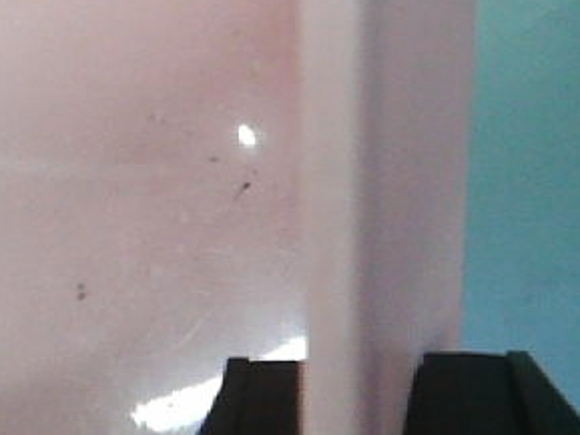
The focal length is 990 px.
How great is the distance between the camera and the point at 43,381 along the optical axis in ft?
0.655

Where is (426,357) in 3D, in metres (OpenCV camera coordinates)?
(0.015, 0.016, 0.113)

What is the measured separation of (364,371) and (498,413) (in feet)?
0.076

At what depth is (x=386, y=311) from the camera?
3.85 inches

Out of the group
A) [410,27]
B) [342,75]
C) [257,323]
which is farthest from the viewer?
[257,323]

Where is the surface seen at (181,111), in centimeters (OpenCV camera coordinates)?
(-2.0, -2.0, 18.9)

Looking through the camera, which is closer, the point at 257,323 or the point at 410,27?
the point at 410,27

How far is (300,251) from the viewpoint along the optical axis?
184 mm

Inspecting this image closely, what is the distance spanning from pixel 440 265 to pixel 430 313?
0.076 ft

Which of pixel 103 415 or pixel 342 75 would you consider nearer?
pixel 342 75

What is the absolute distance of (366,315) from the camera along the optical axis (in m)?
0.089

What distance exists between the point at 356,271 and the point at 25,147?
0.126 metres

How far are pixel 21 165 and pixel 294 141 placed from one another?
0.056 metres

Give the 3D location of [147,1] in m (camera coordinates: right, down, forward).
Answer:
(-0.027, -0.041, 0.190)

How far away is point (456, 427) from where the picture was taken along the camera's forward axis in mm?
100

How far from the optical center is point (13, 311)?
0.201m

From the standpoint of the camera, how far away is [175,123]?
0.189 m

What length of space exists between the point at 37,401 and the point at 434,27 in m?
0.113

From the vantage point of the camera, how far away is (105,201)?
0.636ft

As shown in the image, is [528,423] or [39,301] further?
[39,301]

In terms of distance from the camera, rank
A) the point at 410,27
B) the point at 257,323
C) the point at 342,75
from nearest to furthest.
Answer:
1. the point at 342,75
2. the point at 410,27
3. the point at 257,323

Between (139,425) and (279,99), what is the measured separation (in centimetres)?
6.7

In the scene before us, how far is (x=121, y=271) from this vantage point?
0.193 m
